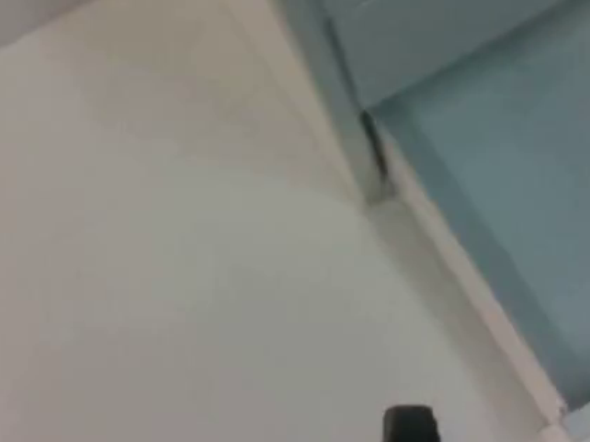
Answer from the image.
- Who's farther from the camera here, point (27, 160) or point (374, 69)? Format: JSON
- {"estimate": "point (27, 160)"}
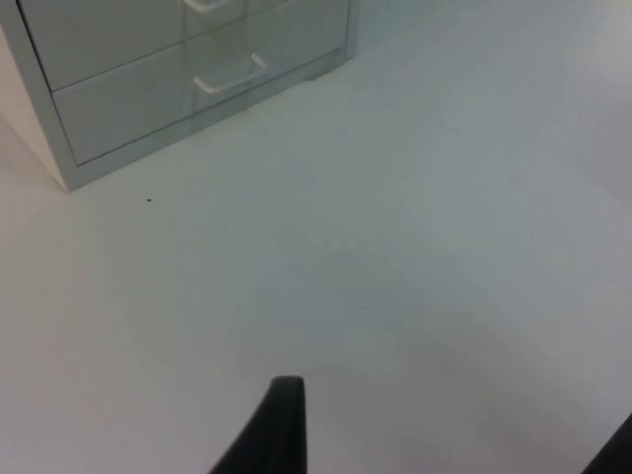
- Who's farther from the camera here, point (357, 169) or point (29, 283)? Format: JSON
- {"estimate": "point (357, 169)"}
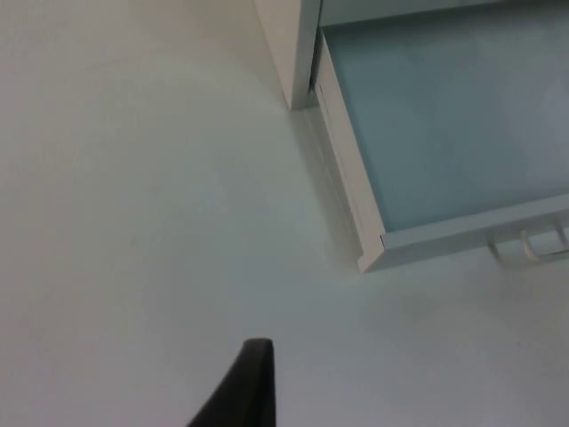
- Who's farther from the camera here, point (528, 299) or point (500, 133)? Format: JSON
- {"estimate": "point (500, 133)"}
